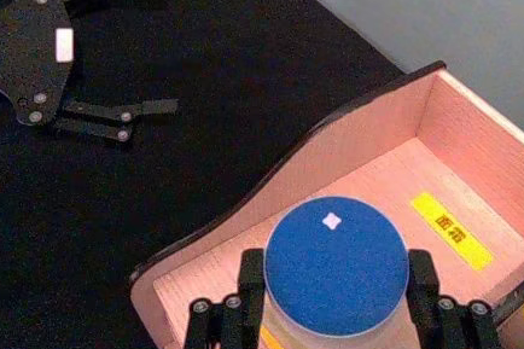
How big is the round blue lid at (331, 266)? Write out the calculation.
True span ≈ 4.6 cm
Opposite edges: (266, 266), (407, 266)
Span in the image = 407 - 266 = 141 px
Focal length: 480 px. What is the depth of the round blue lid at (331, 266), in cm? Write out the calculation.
Distance = focal length · true span / span in the image = 480 · 4.6 / 141 = 15.7 cm
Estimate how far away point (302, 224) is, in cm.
16.1
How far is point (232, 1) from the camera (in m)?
0.53
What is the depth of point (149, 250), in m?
0.32
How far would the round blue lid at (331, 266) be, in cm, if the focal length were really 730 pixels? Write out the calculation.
Distance = focal length · true span / span in the image = 730 · 4.6 / 141 = 23.8 cm
